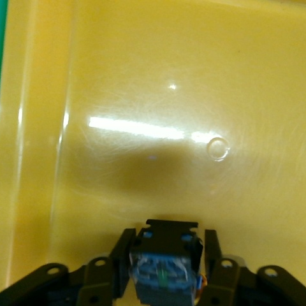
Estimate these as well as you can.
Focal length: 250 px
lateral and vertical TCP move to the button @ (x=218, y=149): 0.033 meters right, 0.061 meters up
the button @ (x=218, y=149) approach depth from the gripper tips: 0.021 meters
